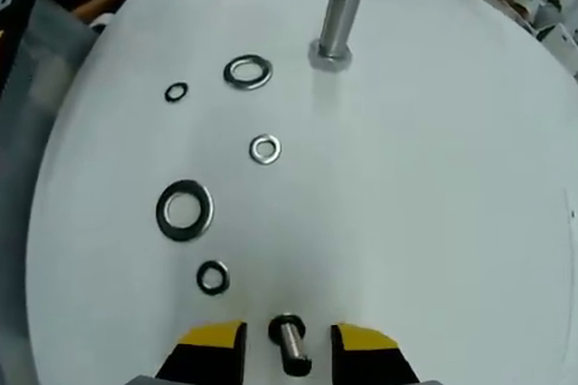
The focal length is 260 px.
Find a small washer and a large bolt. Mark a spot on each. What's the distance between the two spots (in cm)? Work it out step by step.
Small washer: at (211, 264), depth ≈ 13.6 cm
Large bolt: at (329, 53), depth ≈ 15.3 cm
Difference across the image ≈ 16.1 cm
Depth difference = 15.3 - 13.6 = 1.7 cm
Distance = √(difference across the image² + depth difference²) = √(16.1² + 1.7²) = 16.2 cm
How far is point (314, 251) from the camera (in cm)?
13.9
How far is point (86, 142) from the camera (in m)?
0.151
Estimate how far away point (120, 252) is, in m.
0.136
